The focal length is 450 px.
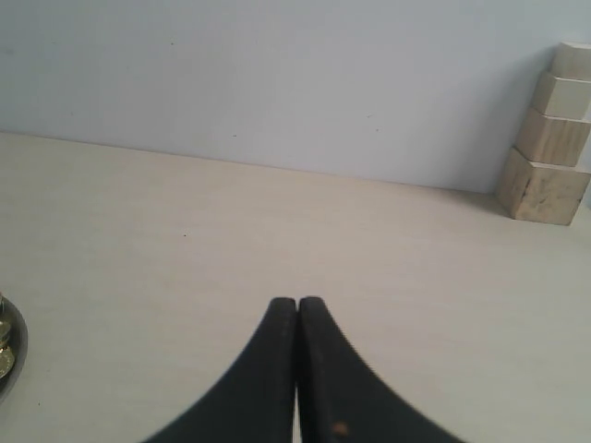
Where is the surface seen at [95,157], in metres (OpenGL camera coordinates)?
(-0.283, 0.066, -0.653)

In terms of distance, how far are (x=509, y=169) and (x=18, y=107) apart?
71.8 centimetres

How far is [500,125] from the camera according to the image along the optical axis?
0.640 meters

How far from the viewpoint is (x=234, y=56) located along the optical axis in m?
0.613

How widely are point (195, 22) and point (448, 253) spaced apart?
431 millimetres

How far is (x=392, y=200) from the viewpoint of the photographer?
2.108 feet

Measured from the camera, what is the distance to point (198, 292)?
429 mm

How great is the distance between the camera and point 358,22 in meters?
0.583

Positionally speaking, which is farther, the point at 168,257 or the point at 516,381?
the point at 168,257

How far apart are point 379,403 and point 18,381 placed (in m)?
0.345

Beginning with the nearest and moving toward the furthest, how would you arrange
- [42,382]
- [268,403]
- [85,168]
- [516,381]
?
[268,403], [42,382], [516,381], [85,168]

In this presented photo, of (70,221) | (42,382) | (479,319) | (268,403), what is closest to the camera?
(268,403)

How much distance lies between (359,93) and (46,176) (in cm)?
42.6

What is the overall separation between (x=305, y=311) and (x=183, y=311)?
12.79 inches

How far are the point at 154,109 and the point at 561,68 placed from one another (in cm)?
54.6

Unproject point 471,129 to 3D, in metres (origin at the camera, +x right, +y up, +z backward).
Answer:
(0.250, 0.104, -0.645)

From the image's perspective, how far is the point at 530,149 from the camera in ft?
2.024

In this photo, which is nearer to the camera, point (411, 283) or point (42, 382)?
point (42, 382)

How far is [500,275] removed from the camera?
511 millimetres

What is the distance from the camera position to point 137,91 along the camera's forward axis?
0.648 metres

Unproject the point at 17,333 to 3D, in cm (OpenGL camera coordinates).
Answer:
(-21.0, -9.9, -34.9)

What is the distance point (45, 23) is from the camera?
0.609m

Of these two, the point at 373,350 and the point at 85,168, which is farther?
the point at 85,168
